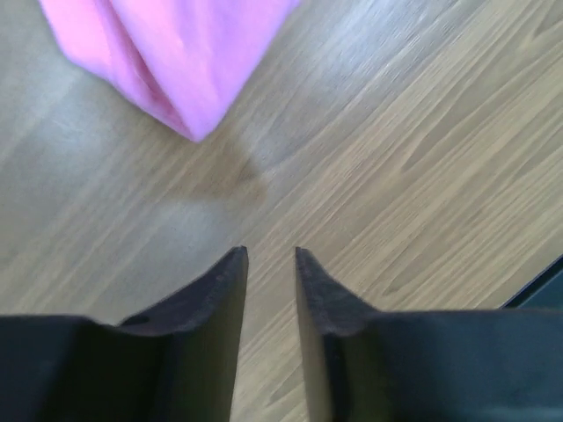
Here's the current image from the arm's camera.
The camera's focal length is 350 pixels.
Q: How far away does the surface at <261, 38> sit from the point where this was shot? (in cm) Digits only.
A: 14
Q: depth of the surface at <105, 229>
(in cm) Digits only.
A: 16
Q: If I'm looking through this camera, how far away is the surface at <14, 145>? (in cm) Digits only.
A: 14
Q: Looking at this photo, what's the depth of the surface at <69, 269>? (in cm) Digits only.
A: 17
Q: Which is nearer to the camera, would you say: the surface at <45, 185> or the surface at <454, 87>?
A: surface at <45, 185>
